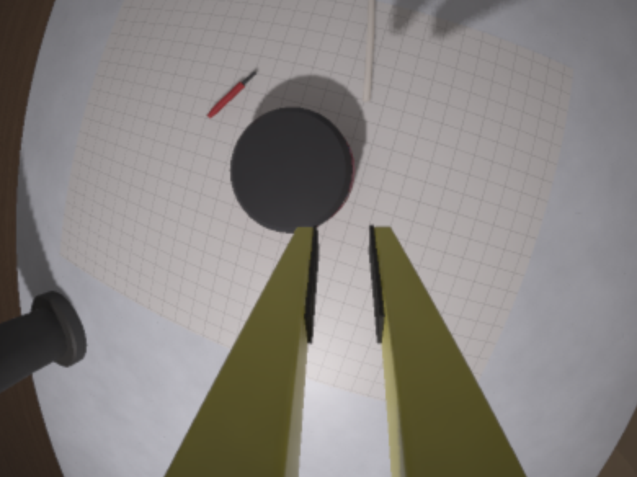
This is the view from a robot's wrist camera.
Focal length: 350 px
Getting the TCP in line with the plug takes 3.5 inches left and 0.5 inches up.
Only counting the approach direction, the can is forward of the fingertip plane by 4.0 inches.
The straight-line distance between the gripper tips and pixel <221, 216> is 6.8 inches.
